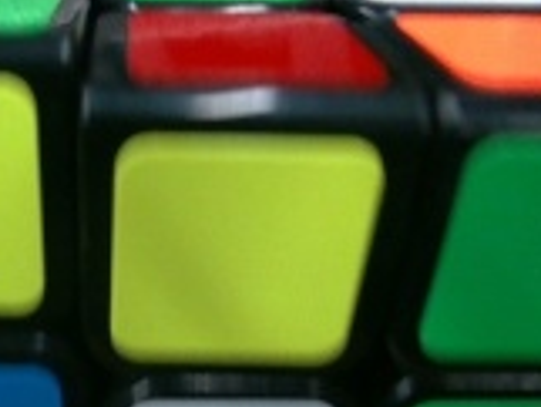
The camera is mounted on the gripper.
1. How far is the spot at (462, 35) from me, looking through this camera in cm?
Maybe 6.6 cm.
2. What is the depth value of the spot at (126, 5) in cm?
That's 6.5 cm.
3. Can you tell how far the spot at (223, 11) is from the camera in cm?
I'd say 6.7 cm.
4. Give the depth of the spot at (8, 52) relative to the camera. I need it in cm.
Somewhere near 4.9 cm.
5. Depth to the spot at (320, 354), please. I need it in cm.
I'd say 6.2 cm.
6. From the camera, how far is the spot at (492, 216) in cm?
Around 5.7 cm.
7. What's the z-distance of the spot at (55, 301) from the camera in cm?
It's about 5.7 cm away.
